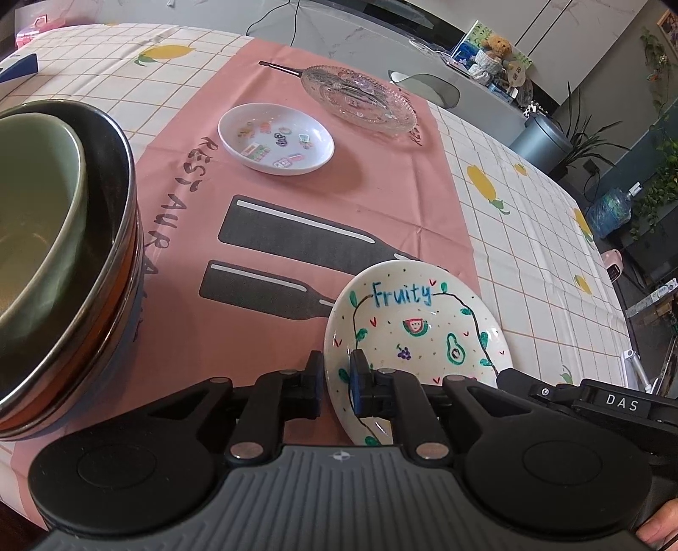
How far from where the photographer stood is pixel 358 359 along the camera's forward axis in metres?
0.129

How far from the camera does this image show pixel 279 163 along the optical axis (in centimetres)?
22.7

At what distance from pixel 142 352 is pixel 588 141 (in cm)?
206.9

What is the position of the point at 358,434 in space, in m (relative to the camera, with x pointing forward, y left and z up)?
(0.143, -0.009, -0.074)

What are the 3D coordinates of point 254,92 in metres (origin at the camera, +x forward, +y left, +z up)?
(0.273, 0.089, 0.196)

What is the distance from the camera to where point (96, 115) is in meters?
0.078

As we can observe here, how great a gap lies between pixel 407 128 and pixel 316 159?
16.5cm

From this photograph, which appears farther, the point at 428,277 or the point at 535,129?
the point at 535,129

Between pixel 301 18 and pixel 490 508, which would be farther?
pixel 301 18

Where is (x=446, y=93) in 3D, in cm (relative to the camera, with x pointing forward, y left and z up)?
(98.8, -39.8, 71.1)

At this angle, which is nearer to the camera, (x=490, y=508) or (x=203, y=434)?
(x=490, y=508)

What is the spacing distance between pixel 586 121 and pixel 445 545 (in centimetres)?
213.9

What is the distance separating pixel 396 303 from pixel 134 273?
15.1cm

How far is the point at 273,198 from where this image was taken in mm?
212

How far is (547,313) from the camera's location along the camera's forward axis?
0.281m

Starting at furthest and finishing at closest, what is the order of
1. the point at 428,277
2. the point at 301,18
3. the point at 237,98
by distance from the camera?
the point at 301,18 > the point at 237,98 > the point at 428,277

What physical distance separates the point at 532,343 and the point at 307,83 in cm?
35.8

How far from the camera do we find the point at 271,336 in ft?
0.538

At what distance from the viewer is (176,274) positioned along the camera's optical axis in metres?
0.159

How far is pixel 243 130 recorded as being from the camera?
0.231 metres

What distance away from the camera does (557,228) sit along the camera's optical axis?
0.407 metres

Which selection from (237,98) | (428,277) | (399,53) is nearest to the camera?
(428,277)

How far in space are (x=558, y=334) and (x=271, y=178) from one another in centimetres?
31.5
